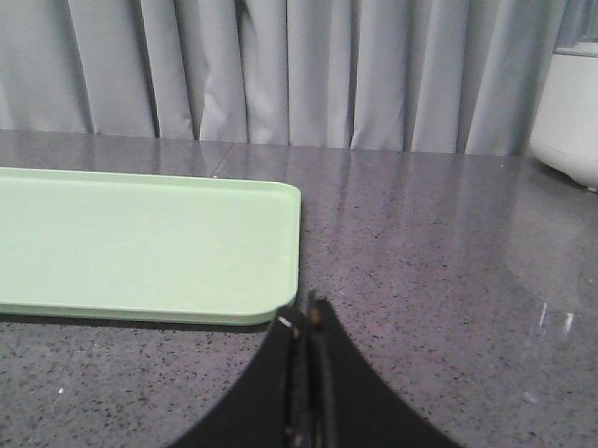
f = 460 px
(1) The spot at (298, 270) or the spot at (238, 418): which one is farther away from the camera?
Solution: spot at (298, 270)
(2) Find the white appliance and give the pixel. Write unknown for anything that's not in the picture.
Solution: (570, 107)
